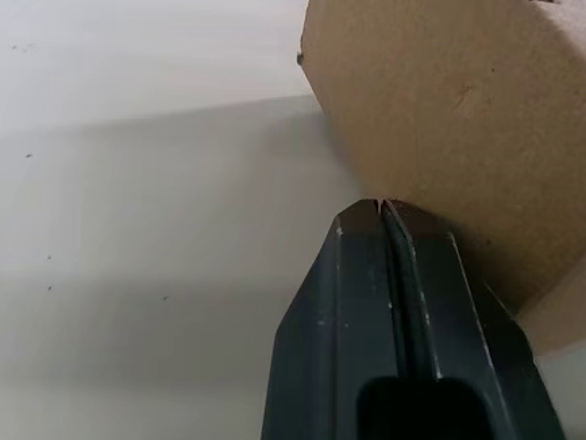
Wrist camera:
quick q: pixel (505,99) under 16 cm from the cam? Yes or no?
Yes
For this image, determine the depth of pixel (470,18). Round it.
7 cm
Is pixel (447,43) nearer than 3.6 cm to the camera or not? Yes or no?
No
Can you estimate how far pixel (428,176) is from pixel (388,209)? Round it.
1 cm
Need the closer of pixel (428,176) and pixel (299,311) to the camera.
Pixel (299,311)
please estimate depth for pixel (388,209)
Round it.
8 cm
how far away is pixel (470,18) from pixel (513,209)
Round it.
3 cm
